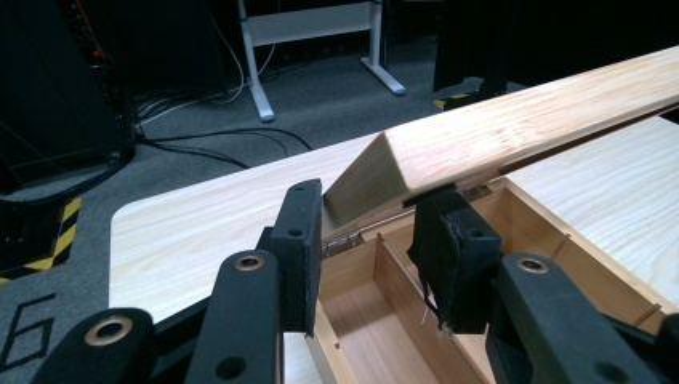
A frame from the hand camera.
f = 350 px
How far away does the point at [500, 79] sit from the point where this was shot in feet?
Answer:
5.3
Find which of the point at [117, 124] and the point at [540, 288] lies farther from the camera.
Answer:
point at [117, 124]
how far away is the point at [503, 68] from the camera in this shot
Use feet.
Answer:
5.2
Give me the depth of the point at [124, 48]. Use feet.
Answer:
5.9
